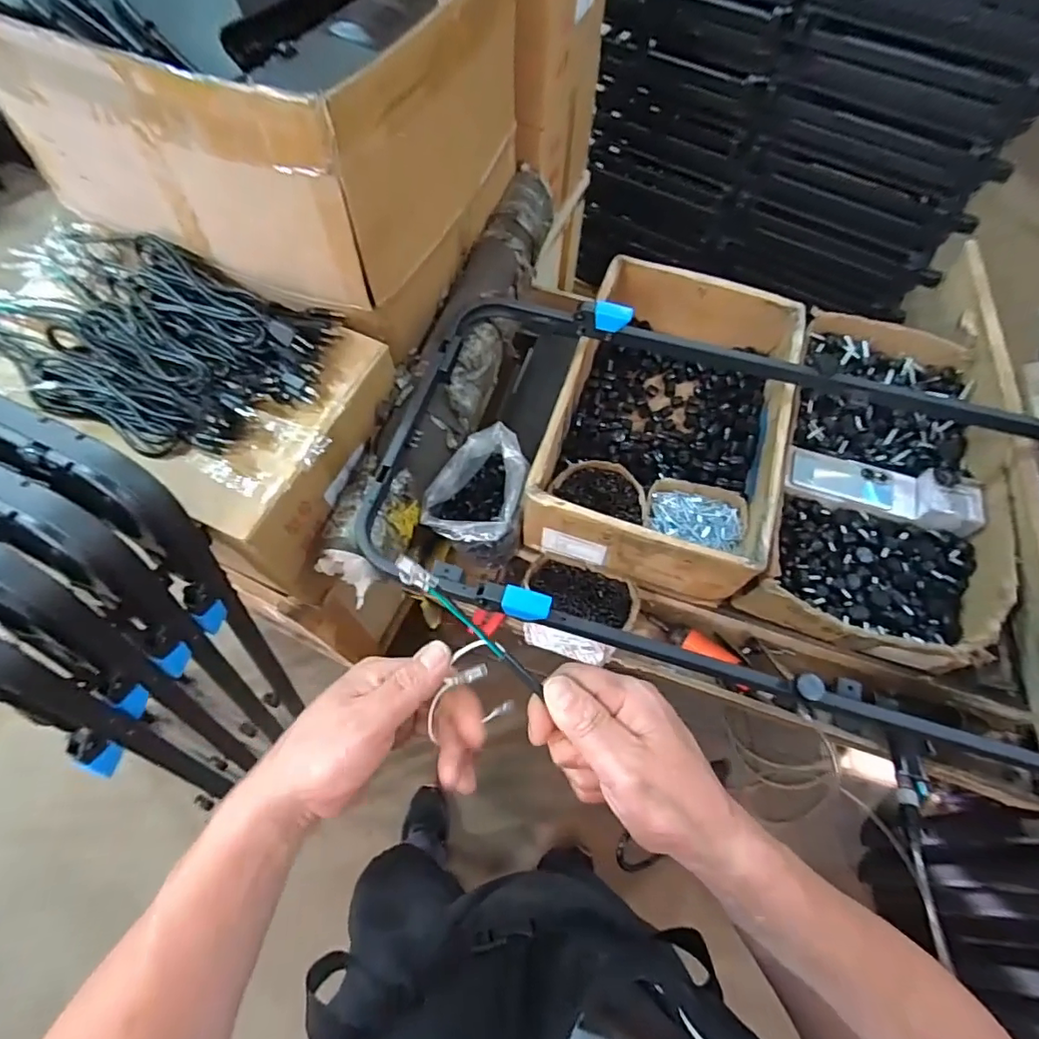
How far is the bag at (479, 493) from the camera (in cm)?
88.6
